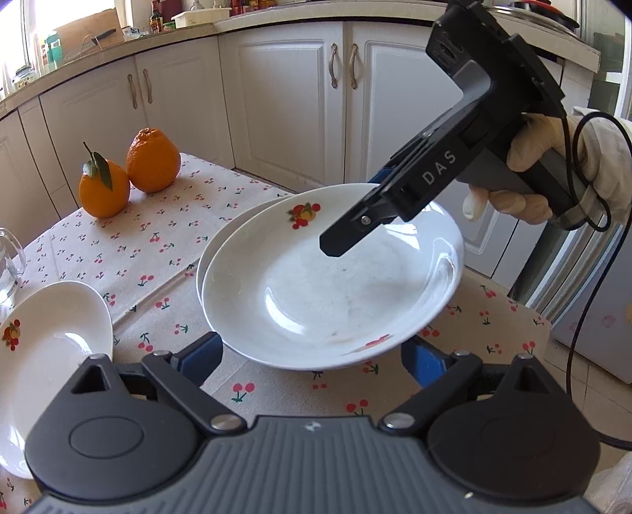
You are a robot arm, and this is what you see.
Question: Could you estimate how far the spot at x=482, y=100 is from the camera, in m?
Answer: 0.119 metres

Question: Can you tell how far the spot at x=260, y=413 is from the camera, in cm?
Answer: 16.5 centimetres

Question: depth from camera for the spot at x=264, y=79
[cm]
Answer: 92.3 centimetres

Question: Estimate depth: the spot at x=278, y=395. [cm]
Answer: 17.4 centimetres

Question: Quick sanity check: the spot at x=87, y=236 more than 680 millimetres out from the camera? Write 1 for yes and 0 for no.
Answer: 0

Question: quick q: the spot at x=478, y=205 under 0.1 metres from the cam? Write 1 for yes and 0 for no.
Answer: 0

